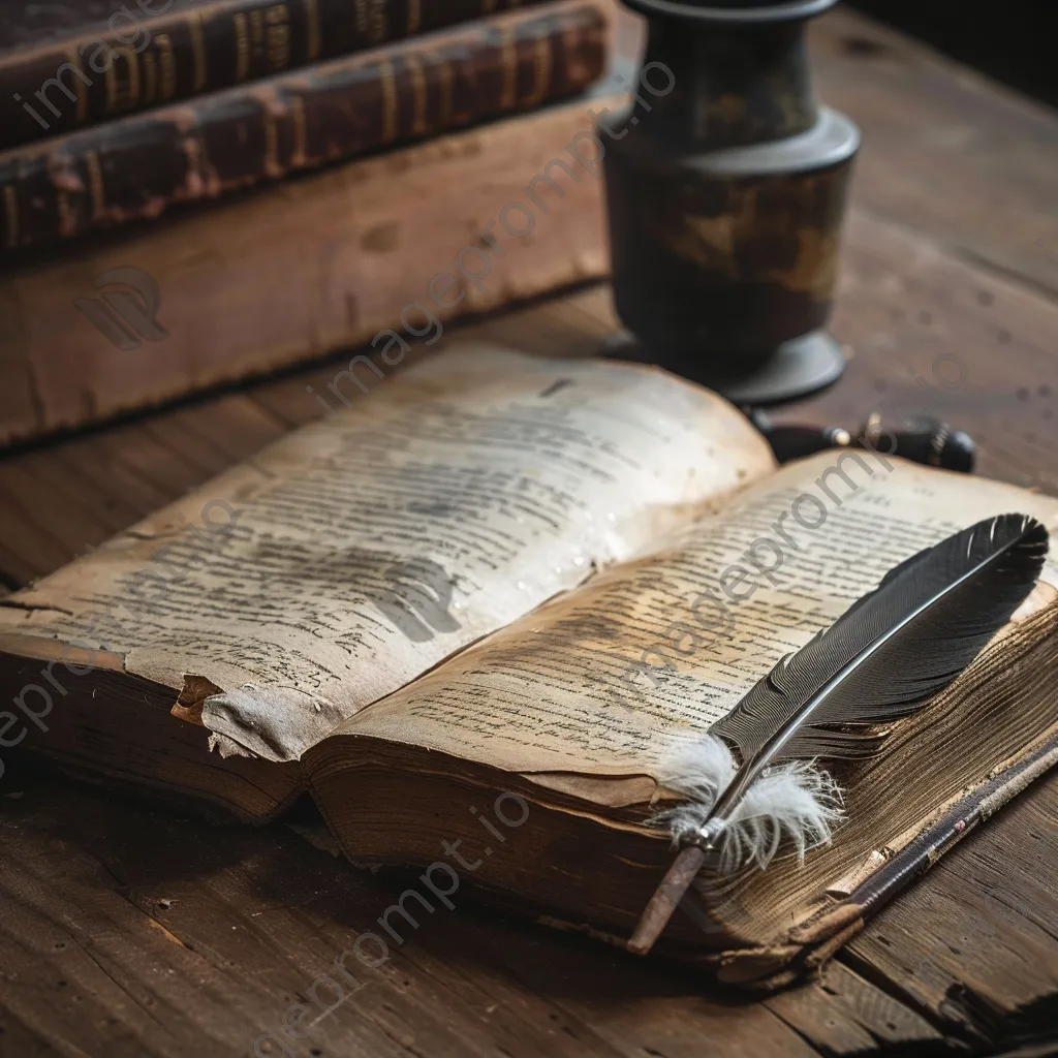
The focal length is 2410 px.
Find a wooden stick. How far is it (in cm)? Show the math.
Pixel: (666, 898)
Endpoints: (634, 954), (697, 846)
Span in pixels = sqrt((697 - 634)**2 + (954 - 846)**2) = 125 px
Actual span ~ 3.6 cm
Distance = focal length * actual span / span in pixels = 2410 * 3.6 / 125 = 69.4 cm
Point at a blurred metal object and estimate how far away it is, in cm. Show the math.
Pixel: (872, 437)
Endpoints: (753, 425), (975, 449)
Span in pixels = sqrt((975 - 753)**2 + (449 - 425)**2) = 223 px
Actual span ~ 9.4 cm
Distance = focal length * actual span / span in pixels = 2410 * 9.4 / 223 = 101.6 cm
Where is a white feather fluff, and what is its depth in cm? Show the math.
Pixel: (758, 810)
Endpoints: (659, 777), (839, 821)
Span in pixels = sqrt((839 - 659)**2 + (821 - 777)**2) = 185 px
Actual span ~ 5.6 cm
Distance = focal length * actual span / span in pixels = 2410 * 5.6 / 185 = 73.0 cm
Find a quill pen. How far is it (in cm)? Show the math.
Pixel: (844, 702)
Endpoints: (628, 942), (1028, 518)
Span in pixels = sqrt((1028 - 628)**2 + (942 - 518)**2) = 583 px
Actual span ~ 18.6 cm
Distance = focal length * actual span / span in pixels = 2410 * 18.6 / 583 = 76.9 cm
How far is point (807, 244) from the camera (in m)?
1.070
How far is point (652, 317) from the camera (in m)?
1.104
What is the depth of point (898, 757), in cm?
77.8
